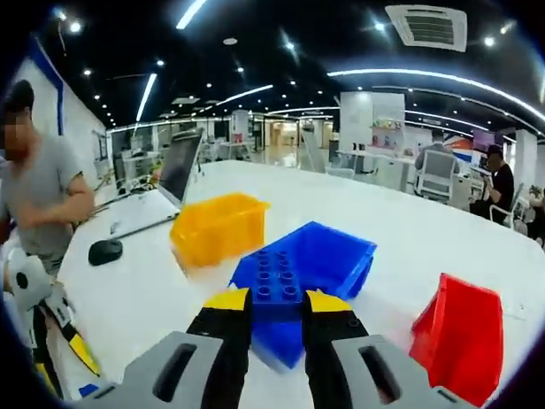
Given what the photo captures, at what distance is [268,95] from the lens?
4.631 m

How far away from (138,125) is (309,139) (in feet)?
18.235

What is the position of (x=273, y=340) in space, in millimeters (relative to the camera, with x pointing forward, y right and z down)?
(147, 1, 132)

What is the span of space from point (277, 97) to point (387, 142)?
3.292 meters

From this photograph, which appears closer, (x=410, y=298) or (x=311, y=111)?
(x=410, y=298)

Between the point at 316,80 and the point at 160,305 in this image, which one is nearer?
the point at 160,305

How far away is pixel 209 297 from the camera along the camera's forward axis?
0.233 meters

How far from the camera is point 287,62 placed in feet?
9.708

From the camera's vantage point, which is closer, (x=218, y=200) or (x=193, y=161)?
(x=218, y=200)

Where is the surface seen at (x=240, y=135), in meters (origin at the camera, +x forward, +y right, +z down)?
(4.941, -0.911, -1.922)

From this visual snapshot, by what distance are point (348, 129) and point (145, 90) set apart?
5412mm

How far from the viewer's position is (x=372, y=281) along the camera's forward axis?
25.1 cm

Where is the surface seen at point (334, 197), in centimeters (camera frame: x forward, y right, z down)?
(62.3, 21.6, -2.3)

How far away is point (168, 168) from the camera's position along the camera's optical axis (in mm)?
625

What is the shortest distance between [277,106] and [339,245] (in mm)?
5361

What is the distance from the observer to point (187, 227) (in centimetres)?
33.5

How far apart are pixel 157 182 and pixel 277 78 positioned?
425.9cm

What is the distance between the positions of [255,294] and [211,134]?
5628 millimetres

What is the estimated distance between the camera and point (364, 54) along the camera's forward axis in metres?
2.187

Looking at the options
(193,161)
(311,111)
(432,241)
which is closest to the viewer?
(432,241)

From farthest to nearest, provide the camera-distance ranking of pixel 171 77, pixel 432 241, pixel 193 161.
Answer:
pixel 171 77 → pixel 193 161 → pixel 432 241

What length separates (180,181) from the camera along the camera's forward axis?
0.503 meters

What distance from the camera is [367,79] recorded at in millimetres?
3211
